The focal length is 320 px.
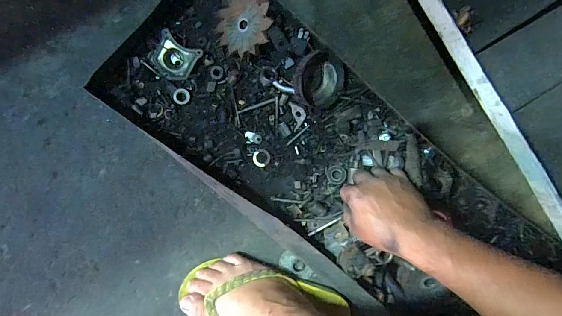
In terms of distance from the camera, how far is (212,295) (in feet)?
1.690

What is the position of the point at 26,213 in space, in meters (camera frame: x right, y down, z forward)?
(-0.446, 0.098, 0.546)

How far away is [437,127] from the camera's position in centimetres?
61.7

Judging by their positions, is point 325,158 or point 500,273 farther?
point 325,158

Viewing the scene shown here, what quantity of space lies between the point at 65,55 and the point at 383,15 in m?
0.565

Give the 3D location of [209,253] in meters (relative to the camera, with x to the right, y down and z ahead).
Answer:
(-0.127, 0.165, 0.570)

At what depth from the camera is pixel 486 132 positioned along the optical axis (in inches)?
23.72

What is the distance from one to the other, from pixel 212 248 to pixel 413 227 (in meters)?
0.335

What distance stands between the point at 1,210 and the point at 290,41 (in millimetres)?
578

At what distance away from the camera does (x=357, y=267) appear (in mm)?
522

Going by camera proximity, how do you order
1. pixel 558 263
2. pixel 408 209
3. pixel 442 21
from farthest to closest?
pixel 558 263 > pixel 442 21 > pixel 408 209

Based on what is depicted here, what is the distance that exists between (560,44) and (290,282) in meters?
0.544

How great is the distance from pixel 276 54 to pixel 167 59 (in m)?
0.184

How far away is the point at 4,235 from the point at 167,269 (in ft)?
0.953

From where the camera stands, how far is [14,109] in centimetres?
53.2

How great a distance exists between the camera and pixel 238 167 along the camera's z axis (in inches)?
21.88

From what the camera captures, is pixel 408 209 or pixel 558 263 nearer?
pixel 408 209

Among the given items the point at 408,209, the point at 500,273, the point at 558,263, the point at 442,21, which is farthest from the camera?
the point at 558,263

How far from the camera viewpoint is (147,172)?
556mm

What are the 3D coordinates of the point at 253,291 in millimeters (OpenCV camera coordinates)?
(-44, 203, 506)

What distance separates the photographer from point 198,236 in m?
0.566

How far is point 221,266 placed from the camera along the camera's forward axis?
0.539 metres

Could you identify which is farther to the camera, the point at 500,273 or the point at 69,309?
the point at 69,309
